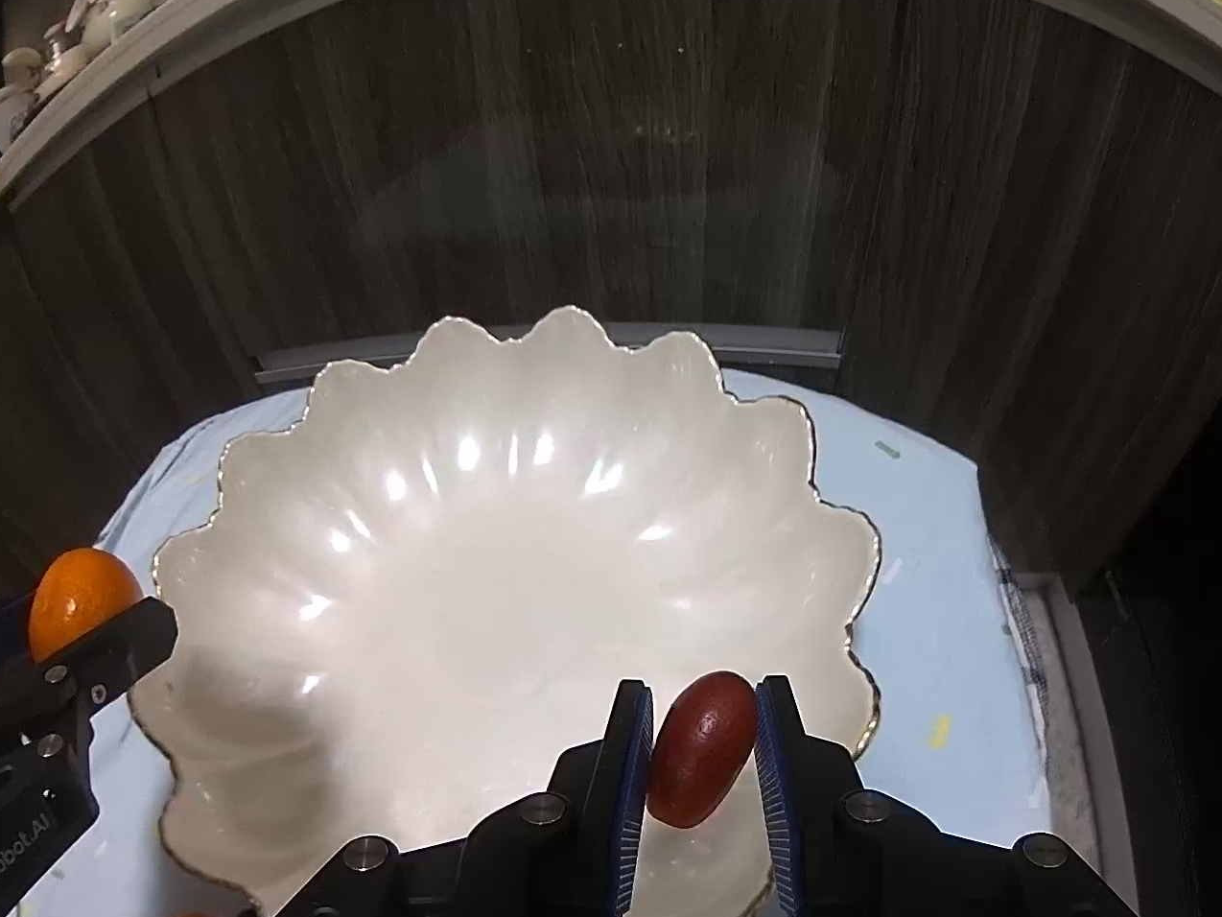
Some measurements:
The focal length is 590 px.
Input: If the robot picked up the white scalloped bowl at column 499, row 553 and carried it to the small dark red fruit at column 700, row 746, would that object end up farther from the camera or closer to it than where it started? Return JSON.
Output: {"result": "closer"}
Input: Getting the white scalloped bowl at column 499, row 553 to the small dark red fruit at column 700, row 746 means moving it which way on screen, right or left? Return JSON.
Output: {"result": "right"}
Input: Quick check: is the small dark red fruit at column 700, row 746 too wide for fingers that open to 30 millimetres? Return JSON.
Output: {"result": false}
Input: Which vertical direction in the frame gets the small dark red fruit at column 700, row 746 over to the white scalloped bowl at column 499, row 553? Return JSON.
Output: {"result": "up"}
